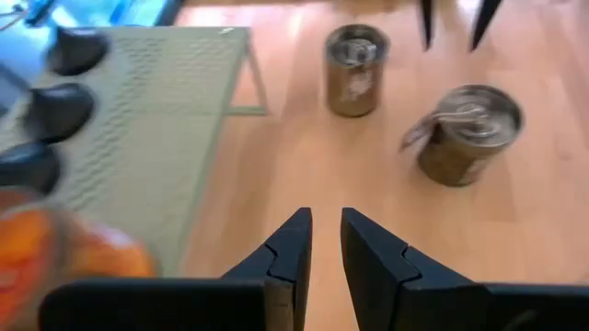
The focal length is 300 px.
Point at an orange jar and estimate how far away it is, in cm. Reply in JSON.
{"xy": [90, 256], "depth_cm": 14.4}
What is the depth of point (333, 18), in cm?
51.4
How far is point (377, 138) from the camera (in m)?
0.389
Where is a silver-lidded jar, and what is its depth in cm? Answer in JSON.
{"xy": [356, 44], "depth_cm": 34.6}
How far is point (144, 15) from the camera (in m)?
0.537
